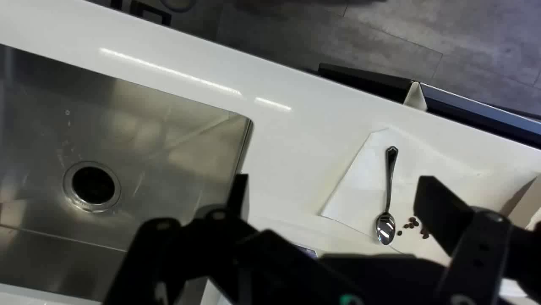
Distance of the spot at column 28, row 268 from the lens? about 0.534 metres
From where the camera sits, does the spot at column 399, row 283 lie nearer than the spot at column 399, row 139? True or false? true
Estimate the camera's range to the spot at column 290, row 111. about 0.465 metres
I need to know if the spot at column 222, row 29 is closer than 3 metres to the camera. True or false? true
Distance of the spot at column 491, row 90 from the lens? about 1.392 metres
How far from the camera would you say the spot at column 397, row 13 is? about 1.257 metres
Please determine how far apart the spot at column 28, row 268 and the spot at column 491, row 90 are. about 1.711 metres
